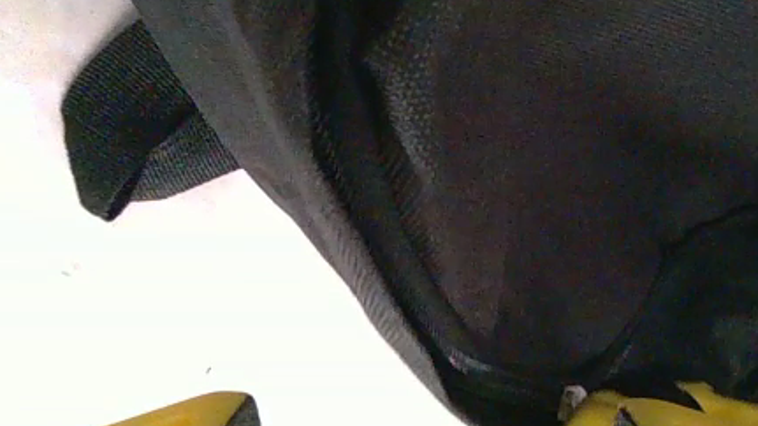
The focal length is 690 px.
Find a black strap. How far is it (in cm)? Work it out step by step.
Pixel: (143, 143)
Edges: (83, 70), (168, 195)
Apparent size = √((168 − 83)² + (195 − 70)²) = 151 px
Actual size ≈ 4.1 cm
Distance = focal length × actual size / apparent size = 690 × 4.1 / 151 = 18.7 cm
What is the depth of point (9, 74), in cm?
16.4
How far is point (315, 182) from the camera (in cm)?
9.0
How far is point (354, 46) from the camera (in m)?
0.084
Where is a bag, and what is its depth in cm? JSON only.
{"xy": [380, 30], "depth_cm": 8.3}
